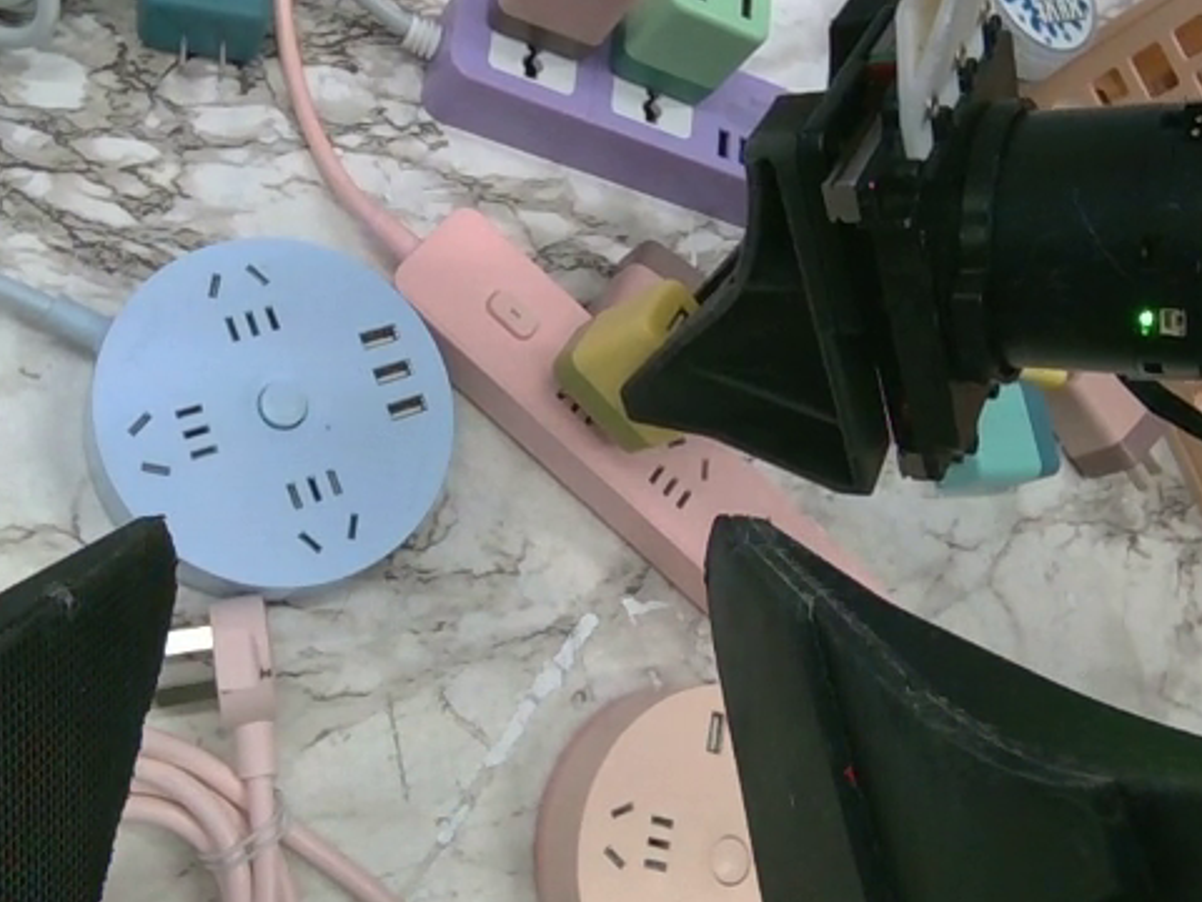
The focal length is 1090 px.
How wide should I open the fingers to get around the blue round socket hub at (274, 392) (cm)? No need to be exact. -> 11 cm
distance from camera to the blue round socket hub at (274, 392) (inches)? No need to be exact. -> 13 in
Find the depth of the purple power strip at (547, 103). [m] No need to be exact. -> 0.39 m
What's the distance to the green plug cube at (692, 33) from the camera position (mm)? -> 374 mm
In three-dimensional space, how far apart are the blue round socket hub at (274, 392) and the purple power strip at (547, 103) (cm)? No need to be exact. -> 15 cm
